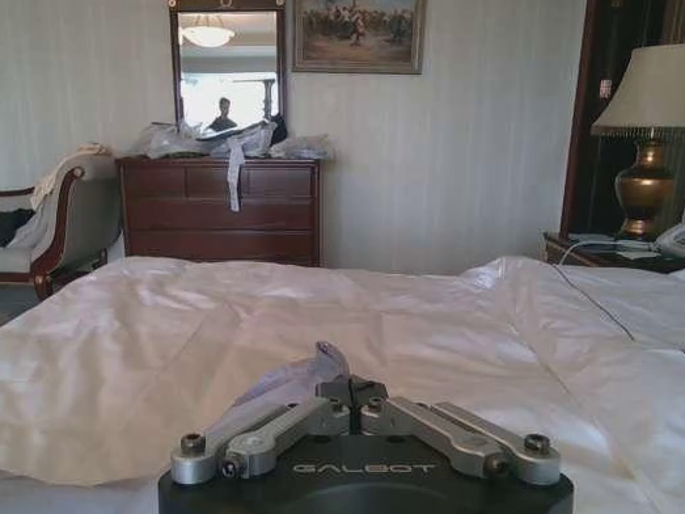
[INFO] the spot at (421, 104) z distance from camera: 331.9 cm
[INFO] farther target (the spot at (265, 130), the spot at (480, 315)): the spot at (265, 130)
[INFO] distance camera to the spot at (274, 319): 107.7 cm
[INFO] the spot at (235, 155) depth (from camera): 286.0 cm
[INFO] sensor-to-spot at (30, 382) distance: 76.1 cm
